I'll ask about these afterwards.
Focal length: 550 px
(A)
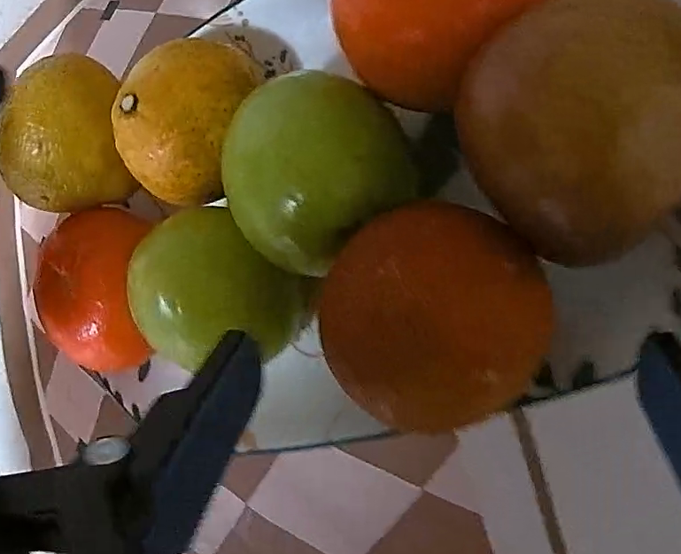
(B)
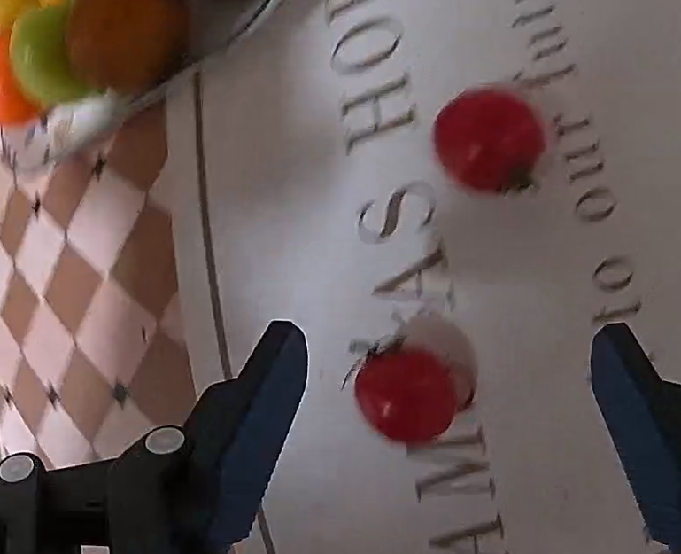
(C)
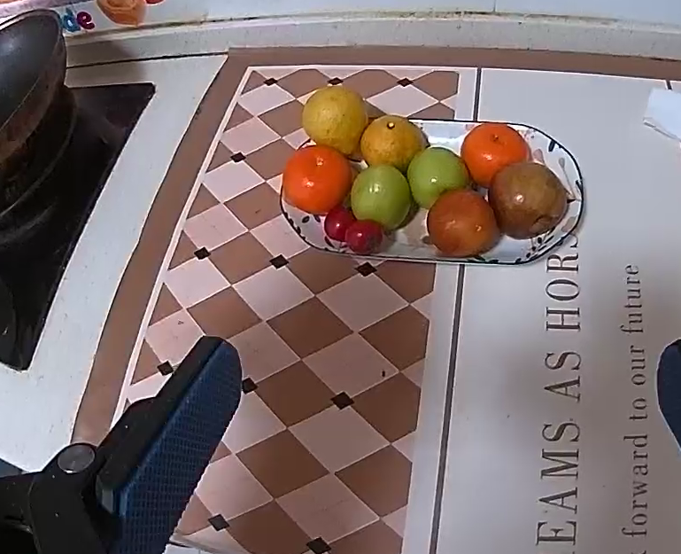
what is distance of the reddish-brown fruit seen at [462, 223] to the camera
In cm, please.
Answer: From where the picture was taken, the reddish-brown fruit seen at [462, 223] is about 40.5 cm away.
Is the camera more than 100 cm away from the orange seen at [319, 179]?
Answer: No
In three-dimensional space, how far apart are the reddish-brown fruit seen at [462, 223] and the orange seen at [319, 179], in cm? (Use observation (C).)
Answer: The distance of the reddish-brown fruit seen at [462, 223] from the orange seen at [319, 179] is about 13.3 cm.
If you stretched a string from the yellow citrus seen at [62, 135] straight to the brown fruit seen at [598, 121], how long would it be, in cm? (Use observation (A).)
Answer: As the crow flies, the yellow citrus seen at [62, 135] to the brown fruit seen at [598, 121] is 17.1 cm.
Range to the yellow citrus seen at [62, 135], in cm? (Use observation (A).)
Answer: The scene depth at the yellow citrus seen at [62, 135] is 17.2 cm.
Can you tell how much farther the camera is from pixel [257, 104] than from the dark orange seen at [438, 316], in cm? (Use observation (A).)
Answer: The camera's distance to pixel [257, 104] is greater than its distance to the dark orange seen at [438, 316] by 3.4 cm.
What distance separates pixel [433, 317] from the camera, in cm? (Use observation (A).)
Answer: Along the camera's viewing axis, pixel [433, 317] is 10.4 cm out.
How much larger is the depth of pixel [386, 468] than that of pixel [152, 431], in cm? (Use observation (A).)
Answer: Measured from the camera, pixel [386, 468] sits behind pixel [152, 431] by 9.6 cm.
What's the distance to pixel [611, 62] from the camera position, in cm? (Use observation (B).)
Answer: The scene depth at pixel [611, 62] is 13.8 cm.
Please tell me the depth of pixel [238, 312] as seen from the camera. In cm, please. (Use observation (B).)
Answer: Pixel [238, 312] appears at a camera distance of 21.3 cm.
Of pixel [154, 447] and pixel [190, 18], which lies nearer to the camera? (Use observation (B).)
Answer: Measured from the camera, the closer of pixel [154, 447] and pixel [190, 18] is pixel [154, 447].
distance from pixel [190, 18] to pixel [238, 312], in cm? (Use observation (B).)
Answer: The distance of pixel [190, 18] from pixel [238, 312] is about 11.8 cm.
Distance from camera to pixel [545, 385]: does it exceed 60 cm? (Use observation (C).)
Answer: No
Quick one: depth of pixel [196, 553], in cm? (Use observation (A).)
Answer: The scene depth at pixel [196, 553] is 23.8 cm.
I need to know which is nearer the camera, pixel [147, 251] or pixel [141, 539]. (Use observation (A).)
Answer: Measured from the camera, the closer of pixel [147, 251] and pixel [141, 539] is pixel [141, 539].
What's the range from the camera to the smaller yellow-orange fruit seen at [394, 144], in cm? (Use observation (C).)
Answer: The estimated depth of the smaller yellow-orange fruit seen at [394, 144] from the camera is 46.6 cm.
